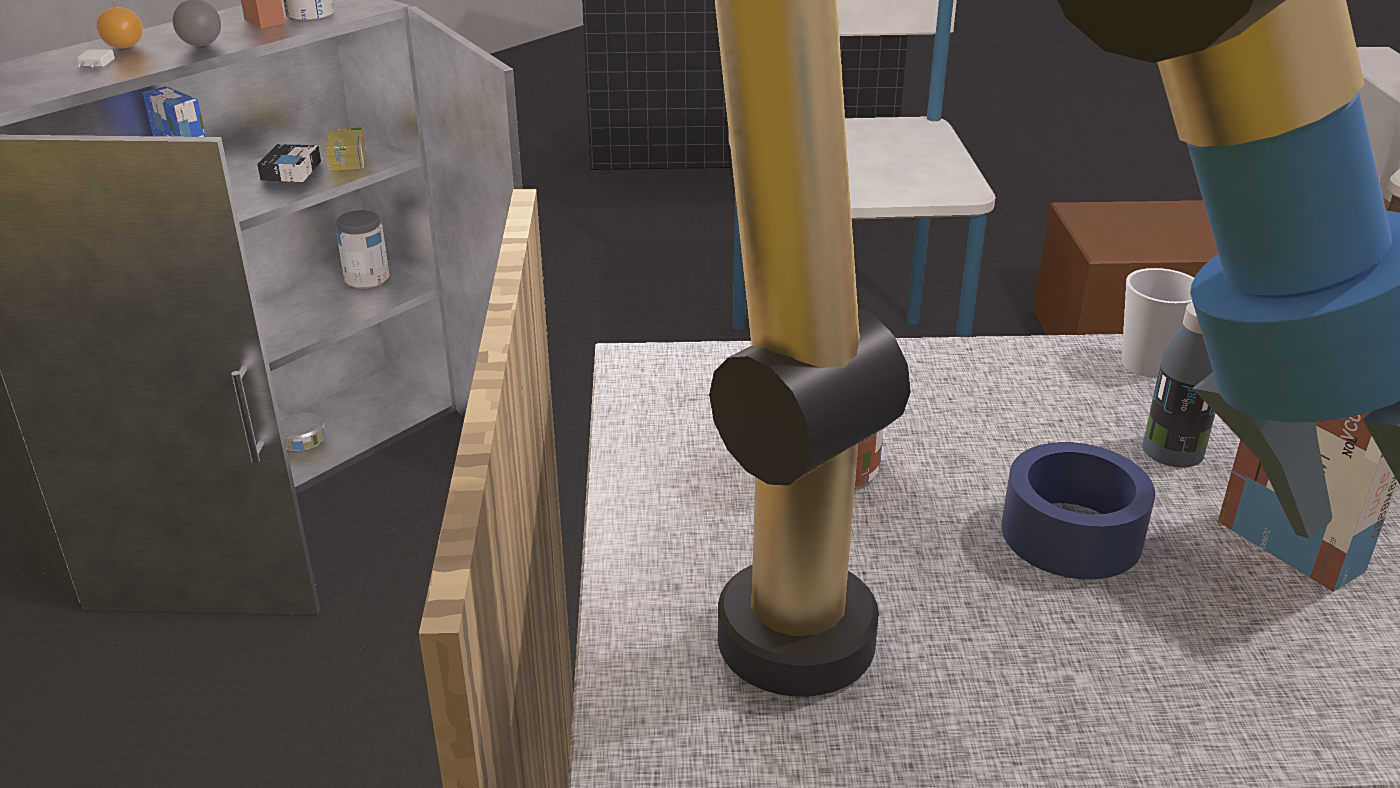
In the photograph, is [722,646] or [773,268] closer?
[773,268]

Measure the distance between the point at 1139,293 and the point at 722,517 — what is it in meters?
0.425

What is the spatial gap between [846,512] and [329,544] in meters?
1.556

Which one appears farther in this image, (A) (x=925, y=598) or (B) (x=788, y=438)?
(A) (x=925, y=598)

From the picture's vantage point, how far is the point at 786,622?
80.7 centimetres

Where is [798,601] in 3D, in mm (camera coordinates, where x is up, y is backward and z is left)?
(-129, -795, -61)

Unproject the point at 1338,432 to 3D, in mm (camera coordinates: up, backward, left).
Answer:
(-26, -856, -426)

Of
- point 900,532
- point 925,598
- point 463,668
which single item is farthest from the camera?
point 900,532

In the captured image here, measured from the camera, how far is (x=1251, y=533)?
0.941 metres

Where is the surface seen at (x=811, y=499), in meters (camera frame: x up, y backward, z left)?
(-0.062, -0.753, -0.065)

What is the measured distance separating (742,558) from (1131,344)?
1.435ft

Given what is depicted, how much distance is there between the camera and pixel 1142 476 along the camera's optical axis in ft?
3.060

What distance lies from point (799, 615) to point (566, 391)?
178.5 centimetres

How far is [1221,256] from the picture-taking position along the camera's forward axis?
1.554ft

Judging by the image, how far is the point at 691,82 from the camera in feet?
11.087

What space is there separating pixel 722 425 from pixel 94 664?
5.006 ft

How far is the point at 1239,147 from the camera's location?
0.436m

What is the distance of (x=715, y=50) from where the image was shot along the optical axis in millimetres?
3336

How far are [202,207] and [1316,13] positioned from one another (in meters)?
1.477

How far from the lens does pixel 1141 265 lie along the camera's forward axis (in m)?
2.460

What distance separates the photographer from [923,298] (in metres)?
2.880

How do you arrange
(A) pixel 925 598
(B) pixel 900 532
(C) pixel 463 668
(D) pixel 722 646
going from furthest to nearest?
1. (B) pixel 900 532
2. (A) pixel 925 598
3. (D) pixel 722 646
4. (C) pixel 463 668

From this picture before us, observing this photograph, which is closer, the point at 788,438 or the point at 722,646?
the point at 788,438
